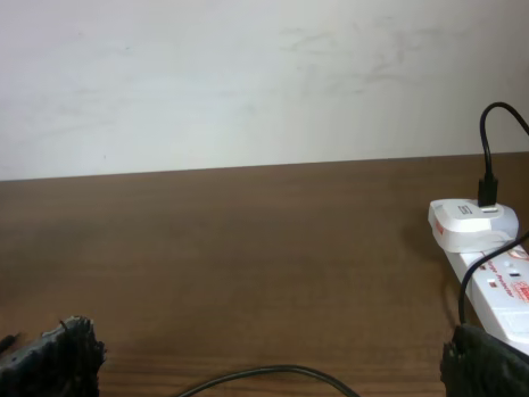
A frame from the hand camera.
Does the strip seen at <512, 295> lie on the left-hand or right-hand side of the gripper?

That's right.

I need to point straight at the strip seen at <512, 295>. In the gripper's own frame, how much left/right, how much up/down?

It's 191 millimetres right and 120 millimetres down in the gripper's frame.

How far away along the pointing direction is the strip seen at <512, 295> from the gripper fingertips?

169 millimetres forward.

